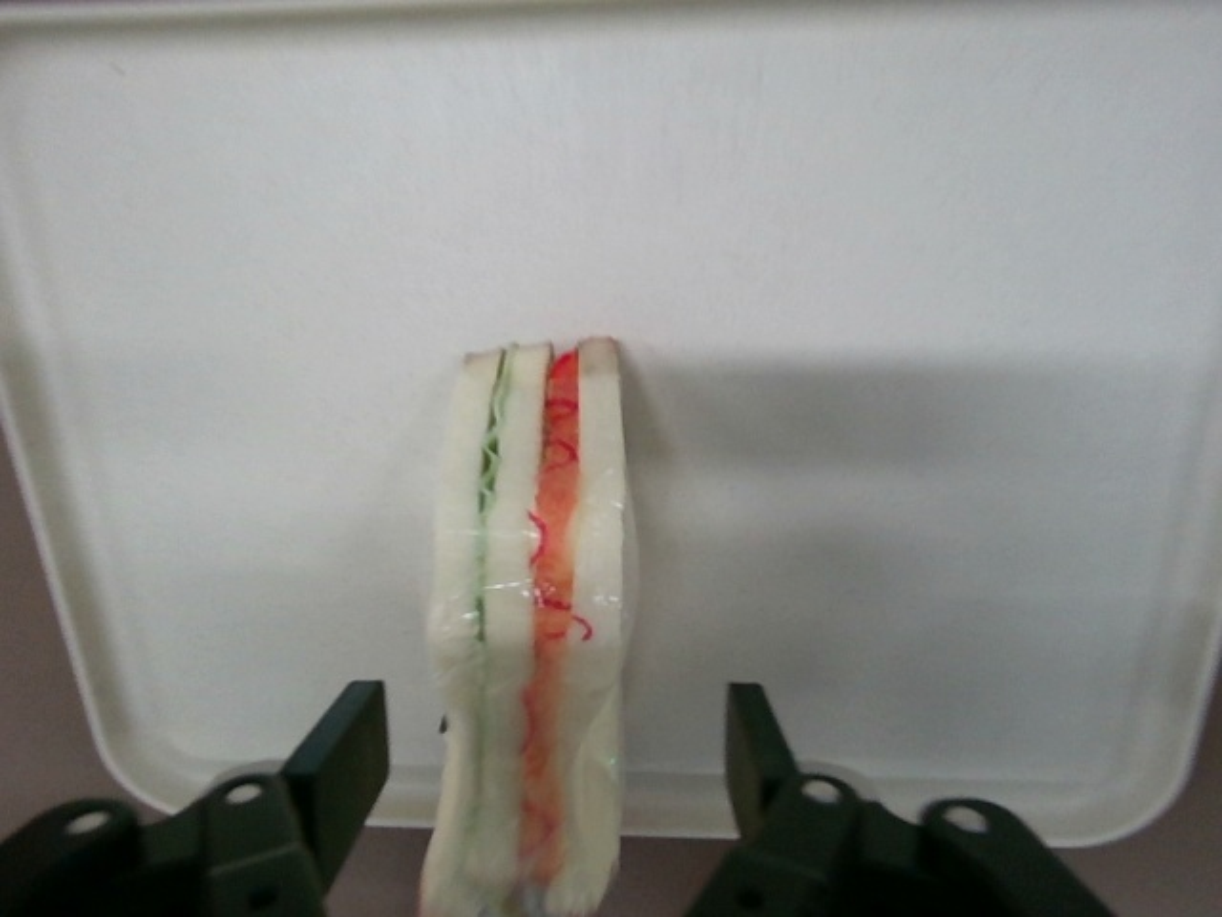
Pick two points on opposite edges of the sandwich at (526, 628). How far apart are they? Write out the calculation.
Physical size: about 4.8 cm
Opposite edges: (428, 626), (628, 631)
Size in pixels = sqrt((628 - 428)^2 + (631 - 626)^2) = 200 px
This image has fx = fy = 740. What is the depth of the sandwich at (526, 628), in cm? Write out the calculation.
Depth = focal length * physical size / size in pixels = 740 * 4.8 / 200 = 17.8 cm
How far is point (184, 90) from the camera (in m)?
0.207
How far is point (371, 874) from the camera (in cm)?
29.5
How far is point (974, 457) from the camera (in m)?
0.224
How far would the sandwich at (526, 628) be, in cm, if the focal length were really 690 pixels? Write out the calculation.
Depth = focal length * physical size / size in pixels = 690 * 4.8 / 200 = 16.6 cm
